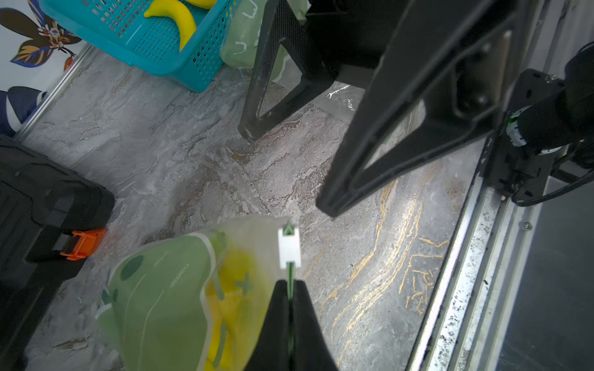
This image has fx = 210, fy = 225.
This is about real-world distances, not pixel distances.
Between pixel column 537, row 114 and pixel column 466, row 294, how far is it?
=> Approx. 0.248 metres
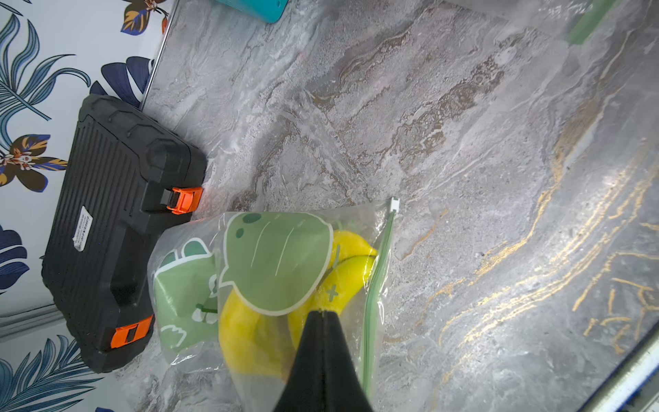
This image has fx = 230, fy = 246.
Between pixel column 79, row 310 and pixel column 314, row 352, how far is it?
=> Approx. 0.523 metres
